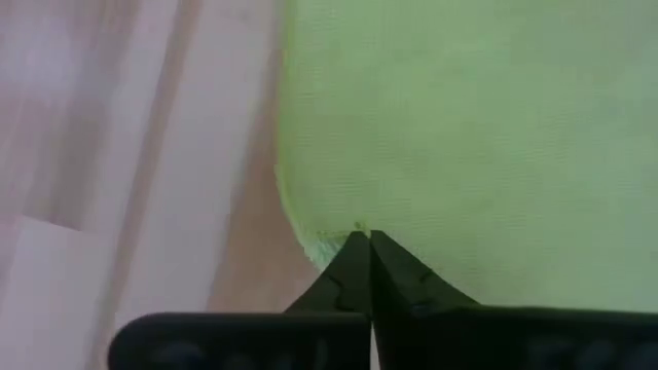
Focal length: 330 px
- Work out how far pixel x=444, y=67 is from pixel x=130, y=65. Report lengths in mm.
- About 128 mm apart.
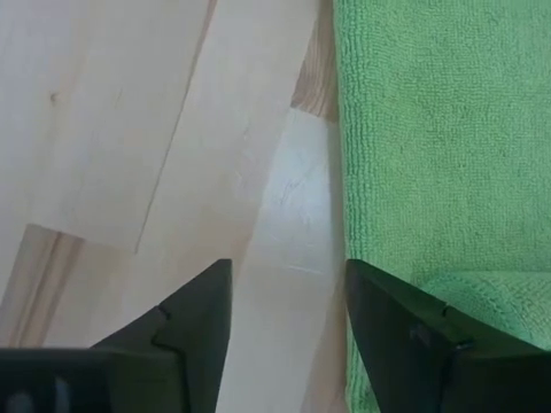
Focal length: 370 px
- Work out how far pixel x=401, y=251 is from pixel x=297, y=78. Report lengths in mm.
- About 92 mm apart.
